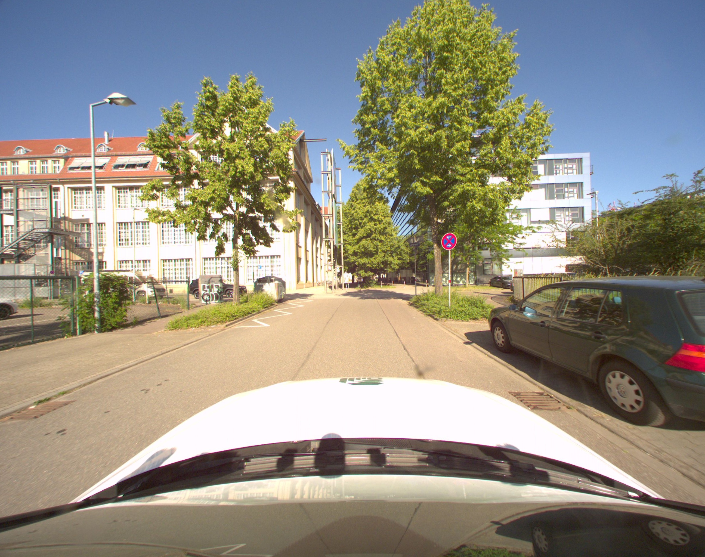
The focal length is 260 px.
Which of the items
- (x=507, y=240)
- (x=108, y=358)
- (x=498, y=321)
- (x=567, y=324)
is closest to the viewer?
(x=567, y=324)

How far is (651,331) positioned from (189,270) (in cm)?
4237

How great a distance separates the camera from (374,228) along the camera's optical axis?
31.6 m

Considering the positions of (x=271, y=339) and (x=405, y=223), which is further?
(x=405, y=223)

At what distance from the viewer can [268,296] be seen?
1410 cm

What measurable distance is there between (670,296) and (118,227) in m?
50.0

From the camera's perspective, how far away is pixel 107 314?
27.9 ft

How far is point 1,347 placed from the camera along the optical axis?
685cm

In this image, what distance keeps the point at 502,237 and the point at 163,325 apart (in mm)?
31538

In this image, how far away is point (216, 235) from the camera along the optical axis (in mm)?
11749

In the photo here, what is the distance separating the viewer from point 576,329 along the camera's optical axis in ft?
10.9

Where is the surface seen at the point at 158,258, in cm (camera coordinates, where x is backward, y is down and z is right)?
(-3596, -248, -2707)

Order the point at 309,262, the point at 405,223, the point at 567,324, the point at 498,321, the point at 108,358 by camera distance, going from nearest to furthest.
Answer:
the point at 567,324, the point at 498,321, the point at 108,358, the point at 405,223, the point at 309,262

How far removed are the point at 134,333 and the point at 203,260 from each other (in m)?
31.7

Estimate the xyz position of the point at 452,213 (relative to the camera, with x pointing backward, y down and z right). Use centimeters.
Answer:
(-1135, -269, 407)

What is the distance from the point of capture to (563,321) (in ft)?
11.6

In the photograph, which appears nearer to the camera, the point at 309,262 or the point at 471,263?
the point at 471,263

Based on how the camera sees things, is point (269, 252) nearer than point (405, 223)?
No

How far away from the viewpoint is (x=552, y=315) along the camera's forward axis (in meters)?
3.82

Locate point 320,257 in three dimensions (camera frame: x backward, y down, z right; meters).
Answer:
(-60.87, -4.47, -8.60)

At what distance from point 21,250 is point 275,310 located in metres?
40.0

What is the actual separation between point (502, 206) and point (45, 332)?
1605cm

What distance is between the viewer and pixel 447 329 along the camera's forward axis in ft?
24.9
